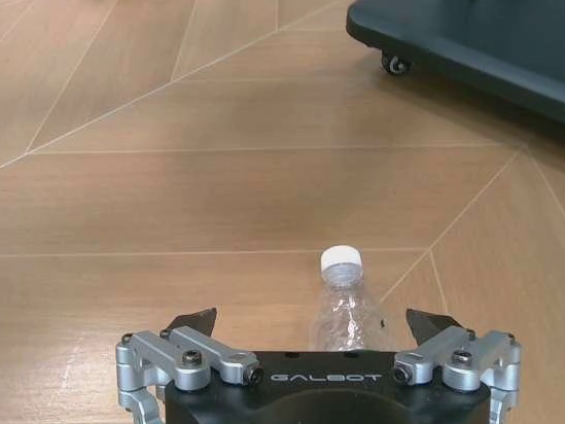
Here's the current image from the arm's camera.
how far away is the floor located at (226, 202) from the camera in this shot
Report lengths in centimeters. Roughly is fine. 41 centimeters from the camera.
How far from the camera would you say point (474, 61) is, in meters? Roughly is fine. I'd estimate 0.41 meters.
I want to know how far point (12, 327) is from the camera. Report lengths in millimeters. About 329 millimeters from the camera.
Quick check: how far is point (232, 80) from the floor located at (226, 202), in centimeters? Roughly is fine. Roughly 22 centimeters in a straight line.
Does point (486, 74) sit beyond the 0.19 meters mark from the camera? Yes
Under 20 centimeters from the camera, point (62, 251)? No
